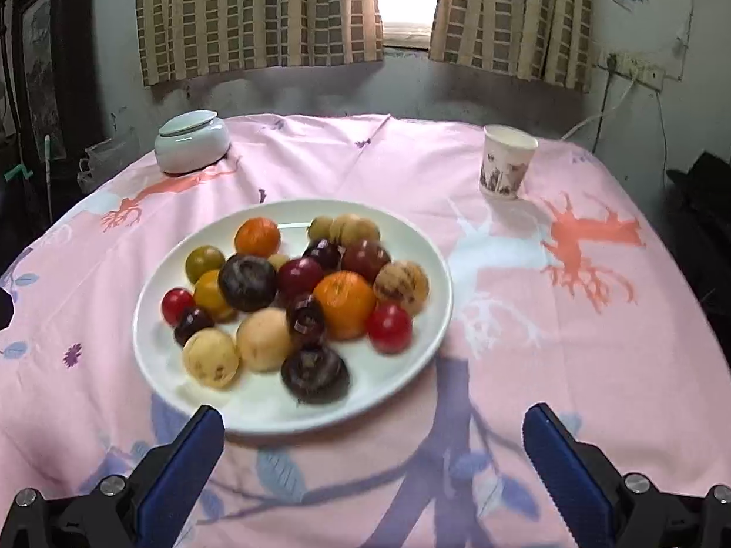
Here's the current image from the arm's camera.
The true width of the small yellow-brown fruit at <401, 283> is 0.04 m.
Looking at the paper cup at <509, 148> and the white plate at <257, 405>, the camera sits closer to the white plate.
